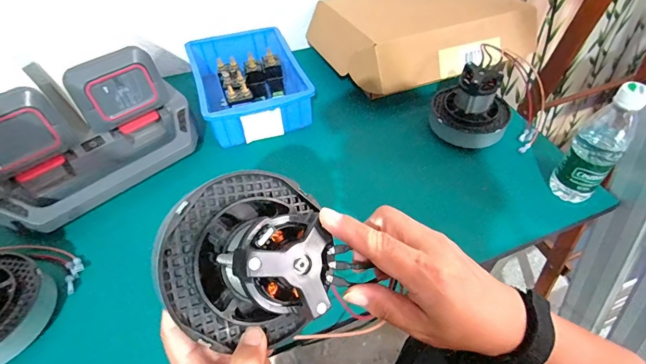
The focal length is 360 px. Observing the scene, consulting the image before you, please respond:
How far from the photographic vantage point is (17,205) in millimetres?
478

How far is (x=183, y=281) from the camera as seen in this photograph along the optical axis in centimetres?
24.4

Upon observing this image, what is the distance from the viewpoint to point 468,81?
54.3 cm

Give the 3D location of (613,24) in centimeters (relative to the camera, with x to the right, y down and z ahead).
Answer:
(95.8, -51.9, 112.7)

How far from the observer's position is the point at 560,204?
1.672 feet

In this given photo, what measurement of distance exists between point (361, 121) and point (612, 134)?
1.216 feet

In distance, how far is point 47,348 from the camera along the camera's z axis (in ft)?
1.723

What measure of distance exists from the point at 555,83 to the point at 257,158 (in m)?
1.161

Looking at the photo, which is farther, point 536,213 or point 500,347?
point 536,213

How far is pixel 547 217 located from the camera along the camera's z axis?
500 millimetres

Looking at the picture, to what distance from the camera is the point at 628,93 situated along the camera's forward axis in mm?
389

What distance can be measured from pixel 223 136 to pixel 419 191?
32.4 centimetres

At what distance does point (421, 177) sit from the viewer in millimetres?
543

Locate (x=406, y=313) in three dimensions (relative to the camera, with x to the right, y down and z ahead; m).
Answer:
(0.053, 0.082, 0.219)

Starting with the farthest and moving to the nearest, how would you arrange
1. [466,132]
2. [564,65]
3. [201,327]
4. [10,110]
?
[564,65]
[466,132]
[10,110]
[201,327]

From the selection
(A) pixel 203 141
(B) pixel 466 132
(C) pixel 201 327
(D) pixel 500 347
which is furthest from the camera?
(A) pixel 203 141

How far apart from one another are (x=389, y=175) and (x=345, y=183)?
0.070 metres

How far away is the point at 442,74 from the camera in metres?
0.657

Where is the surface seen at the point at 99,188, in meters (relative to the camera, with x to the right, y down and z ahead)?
(-0.302, 0.010, 0.522)

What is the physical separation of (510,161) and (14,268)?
0.673 meters

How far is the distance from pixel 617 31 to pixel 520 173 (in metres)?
1.059

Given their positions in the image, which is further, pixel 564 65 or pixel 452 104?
pixel 564 65
